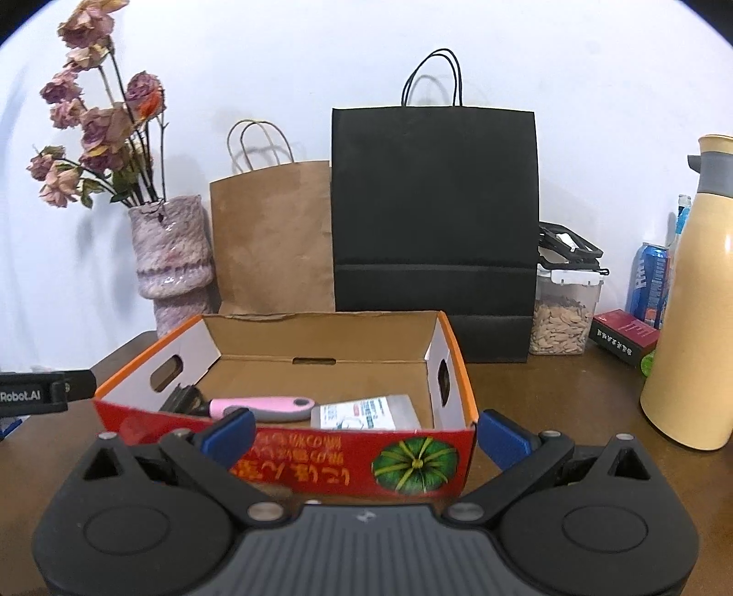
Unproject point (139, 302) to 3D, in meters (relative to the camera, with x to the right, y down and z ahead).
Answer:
(-0.490, -0.064, 0.611)

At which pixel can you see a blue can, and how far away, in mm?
[648,284], 424 mm

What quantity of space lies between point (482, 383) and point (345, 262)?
0.222m

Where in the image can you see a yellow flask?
(696, 298)

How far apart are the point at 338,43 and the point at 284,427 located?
54.7cm

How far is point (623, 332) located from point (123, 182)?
80.1 centimetres

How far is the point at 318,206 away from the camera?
44.2cm

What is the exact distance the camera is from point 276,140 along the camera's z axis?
466 millimetres

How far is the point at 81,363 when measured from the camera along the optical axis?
2.353ft

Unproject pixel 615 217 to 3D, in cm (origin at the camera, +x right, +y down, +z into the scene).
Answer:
(42.0, -19.4, 44.1)

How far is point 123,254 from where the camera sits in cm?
57.4

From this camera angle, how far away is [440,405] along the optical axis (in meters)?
0.308

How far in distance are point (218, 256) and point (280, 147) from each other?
20.1cm

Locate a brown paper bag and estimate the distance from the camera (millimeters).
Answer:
[272, 239], 459 millimeters

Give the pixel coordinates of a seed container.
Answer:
(561, 316)

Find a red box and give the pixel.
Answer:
(623, 337)

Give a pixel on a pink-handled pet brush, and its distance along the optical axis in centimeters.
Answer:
(265,405), 32.2 centimeters

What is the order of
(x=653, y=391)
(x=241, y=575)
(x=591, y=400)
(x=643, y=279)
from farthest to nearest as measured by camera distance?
(x=643, y=279) → (x=591, y=400) → (x=653, y=391) → (x=241, y=575)

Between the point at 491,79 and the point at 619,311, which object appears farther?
the point at 619,311

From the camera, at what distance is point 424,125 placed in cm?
35.0

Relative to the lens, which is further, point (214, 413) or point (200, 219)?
point (200, 219)

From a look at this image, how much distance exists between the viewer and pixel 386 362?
1.443 ft

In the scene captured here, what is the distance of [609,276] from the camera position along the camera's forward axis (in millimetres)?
481
